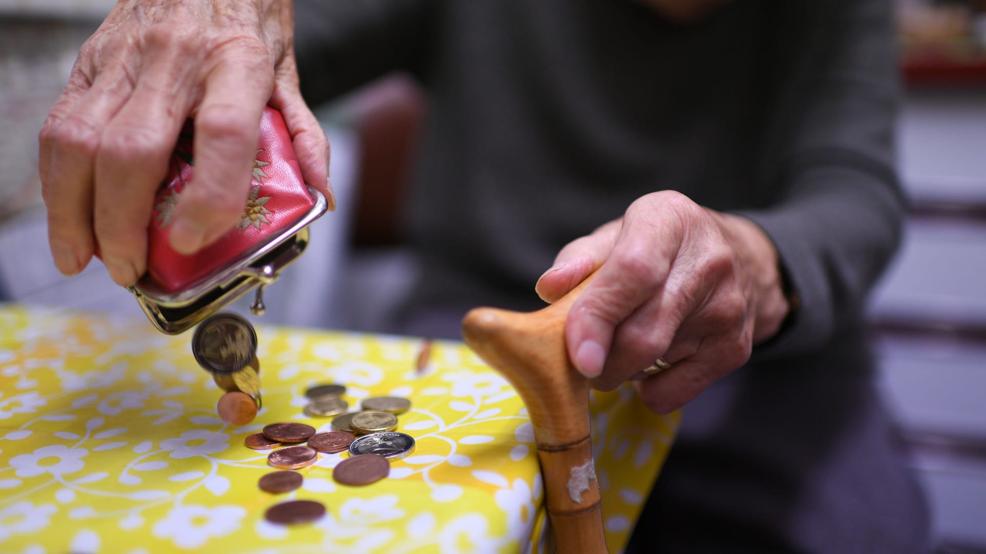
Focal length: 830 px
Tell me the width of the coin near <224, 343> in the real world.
25 mm
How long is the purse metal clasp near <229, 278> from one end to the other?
74 mm
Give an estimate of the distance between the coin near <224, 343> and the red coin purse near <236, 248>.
49 mm
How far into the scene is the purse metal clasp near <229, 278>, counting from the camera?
289 mm
